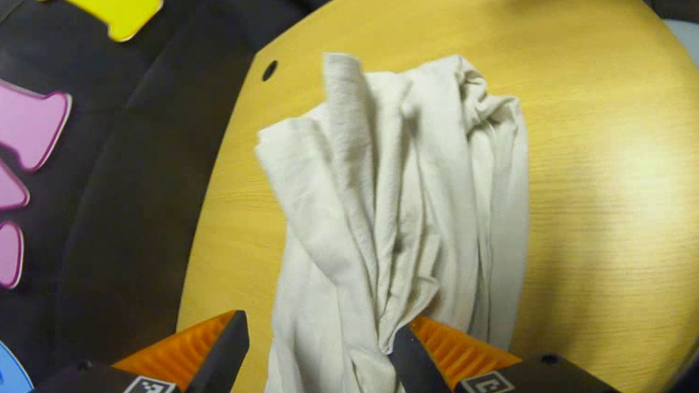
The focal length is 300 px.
<question>Distance from the surface at (162,213) to the surface at (135,232) (centimeters)? Just the number.</question>
<answer>6.1</answer>
<question>between the surface at (489,250) and the surface at (158,185) which is further from camera</question>
<answer>surface at (158,185)</answer>
<question>Find the distance between the surface at (77,180) and the camera. Answer in centimeters. Just the number.</question>
<answer>29.9</answer>
<question>ok so the surface at (76,259) and the surface at (135,232), which one is further away from the camera in this shot</question>
<answer>surface at (135,232)</answer>
<question>From where this photo was taken, how far away is the surface at (147,299) (centimeters)? Just the number.</question>
<answer>38.3</answer>
